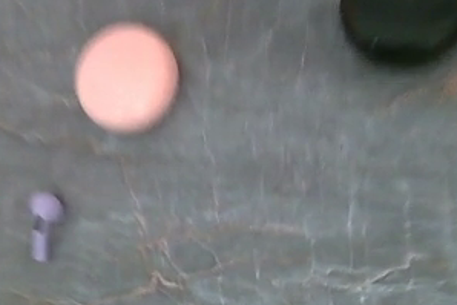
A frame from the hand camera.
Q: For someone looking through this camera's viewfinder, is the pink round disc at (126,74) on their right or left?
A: Left
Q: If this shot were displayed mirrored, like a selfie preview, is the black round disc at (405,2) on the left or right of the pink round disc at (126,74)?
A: Left
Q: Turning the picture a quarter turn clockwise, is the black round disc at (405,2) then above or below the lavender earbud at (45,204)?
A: Below
